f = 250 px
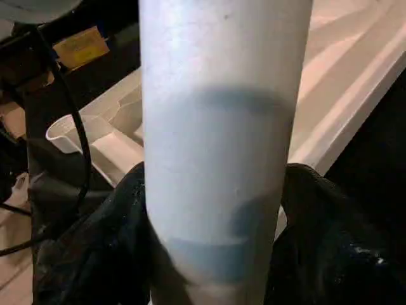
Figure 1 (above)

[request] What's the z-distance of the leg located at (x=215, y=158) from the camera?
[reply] 0.061 m
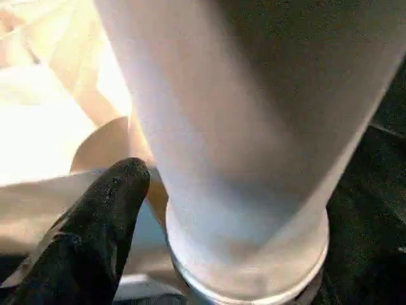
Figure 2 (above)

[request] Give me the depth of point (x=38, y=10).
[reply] 0.299 m
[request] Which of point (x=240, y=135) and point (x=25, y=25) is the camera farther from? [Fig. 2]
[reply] Point (x=25, y=25)
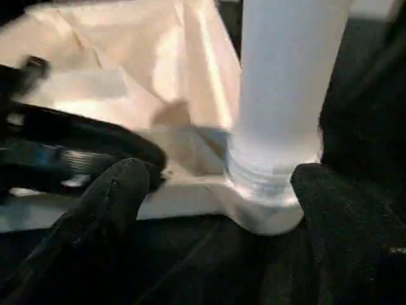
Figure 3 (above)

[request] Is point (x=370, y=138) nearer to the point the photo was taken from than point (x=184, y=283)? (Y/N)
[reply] N
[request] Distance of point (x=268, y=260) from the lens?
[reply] 0.143 m
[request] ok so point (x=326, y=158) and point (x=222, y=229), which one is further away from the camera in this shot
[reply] Point (x=326, y=158)
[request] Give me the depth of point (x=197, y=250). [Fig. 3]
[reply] 0.150 m
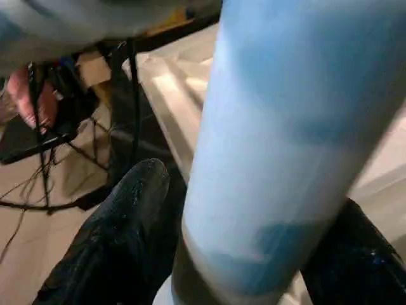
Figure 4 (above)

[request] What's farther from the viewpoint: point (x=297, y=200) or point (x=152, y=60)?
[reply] Point (x=152, y=60)
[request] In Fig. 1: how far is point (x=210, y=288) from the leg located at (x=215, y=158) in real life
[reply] 0.041 m
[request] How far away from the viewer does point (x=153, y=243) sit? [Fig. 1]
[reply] 0.075 m
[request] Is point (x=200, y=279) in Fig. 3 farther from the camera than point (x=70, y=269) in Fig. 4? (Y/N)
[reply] Y
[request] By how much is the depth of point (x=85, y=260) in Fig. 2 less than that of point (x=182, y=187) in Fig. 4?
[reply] 0.231 m
